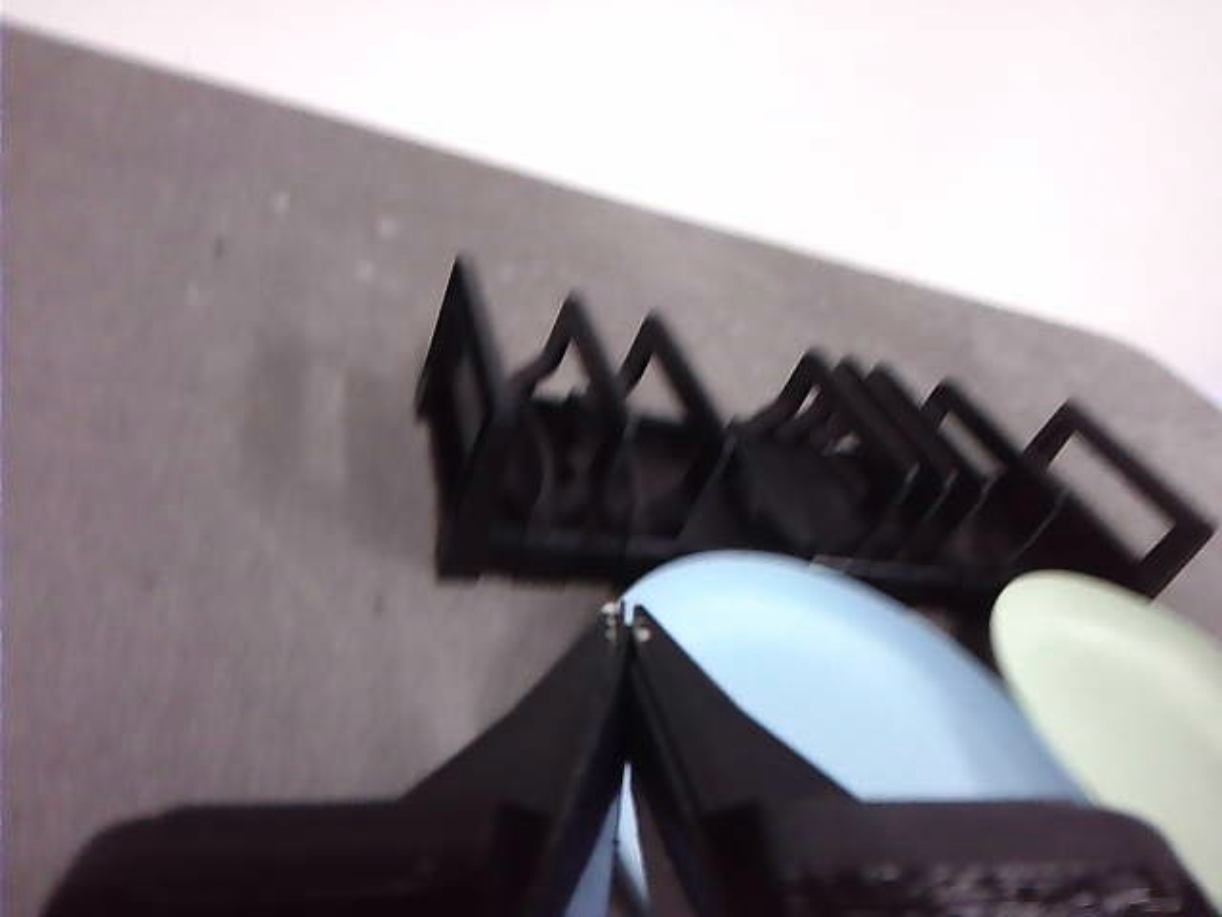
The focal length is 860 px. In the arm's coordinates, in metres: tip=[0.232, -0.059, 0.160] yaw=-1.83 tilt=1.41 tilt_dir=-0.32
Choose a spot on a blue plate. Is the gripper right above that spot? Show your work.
Blue plate: pixel (841, 690)
Going straight down, the gripper lands: below the image
Error right in the image ≈ 0.145 m
Error up in the image ≈ 0.174 m
Image right, in the arm's axes = (cos(yaw), sin(yaw)) = (cos(-1.83), sin(-1.83)) = (-0.256, -0.967)
Image up, in the arm's axes = (-sin(yaw), cos(yaw)) = (0.967, -0.256)
Move = error right × image right + error up × image up = 0.145 × (-0.256, -0.967) + 0.174 × (0.967, -0.256) = (0.131, -0.185) m
Goal = tip + move = (0.232, -0.059) + (0.131, -0.185) = (0.363, -0.244) m
Distance to move = √(0.131² + (-0.185)²) = 0.227 m
Lined up (within 0.02 m)? 0.227 ≥ 0.02, so no
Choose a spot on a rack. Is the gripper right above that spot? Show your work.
Rack: pixel (764, 469)
Going straight down, the gripper lands: below the image
Error right in the image ≈ 0.115 m
Error up in the image ≈ 0.292 m
Image right, in the arm's axes = (cos(yaw), sin(yaw)) = (cos(-1.83), sin(-1.83)) = (-0.256, -0.967)
Image up, in the arm's axes = (-sin(yaw), cos(yaw)) = (0.967, -0.256)
Move = error right × image right + error up × image up = 0.115 × (-0.256, -0.967) + 0.292 × (0.967, -0.256) = (0.253, -0.186) m
Goal = tip + move = (0.232, -0.059) + (0.253, -0.186) = (0.485, -0.245) m
Distance to move = √(0.253² + (-0.186)²) = 0.314 m
Lined up (within 0.02 m)? 0.314 ≥ 0.02, so no
